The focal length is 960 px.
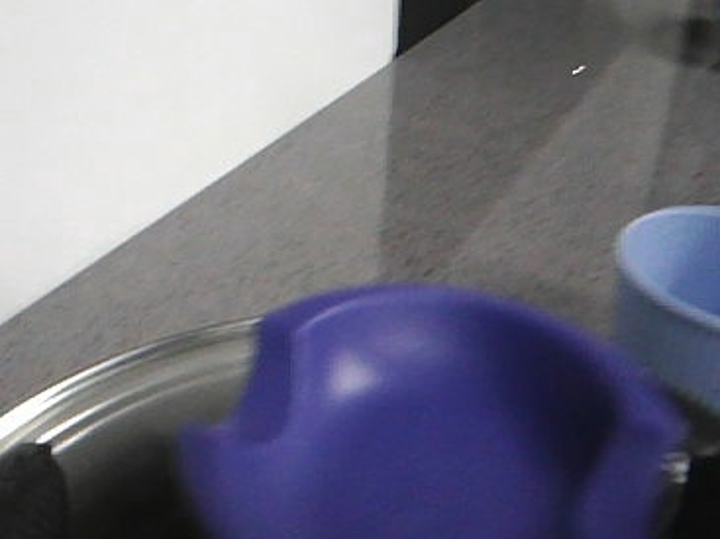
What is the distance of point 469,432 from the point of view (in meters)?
0.12

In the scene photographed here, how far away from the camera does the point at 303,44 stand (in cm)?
58.5

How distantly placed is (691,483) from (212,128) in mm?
449

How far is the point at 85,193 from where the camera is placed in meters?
0.45

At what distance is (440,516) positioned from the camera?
0.370 feet

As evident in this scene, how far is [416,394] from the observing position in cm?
12.6

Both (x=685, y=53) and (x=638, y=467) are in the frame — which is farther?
(x=685, y=53)

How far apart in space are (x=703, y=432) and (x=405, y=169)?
0.43 meters

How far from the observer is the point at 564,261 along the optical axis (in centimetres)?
51.8

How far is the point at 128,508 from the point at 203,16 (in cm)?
33.6

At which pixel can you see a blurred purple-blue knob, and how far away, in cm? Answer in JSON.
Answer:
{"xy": [434, 459], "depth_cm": 11.9}

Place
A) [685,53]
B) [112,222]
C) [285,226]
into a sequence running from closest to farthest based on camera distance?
[112,222] < [285,226] < [685,53]

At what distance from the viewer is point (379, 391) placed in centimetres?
12.6

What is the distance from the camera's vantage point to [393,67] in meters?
0.71

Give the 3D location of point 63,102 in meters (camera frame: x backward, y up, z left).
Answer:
(-0.419, 0.072, 0.128)

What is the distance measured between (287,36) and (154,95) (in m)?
0.12

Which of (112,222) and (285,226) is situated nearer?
(112,222)

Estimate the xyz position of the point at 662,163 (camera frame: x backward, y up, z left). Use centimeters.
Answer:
(-60.7, 6.7, -19.1)
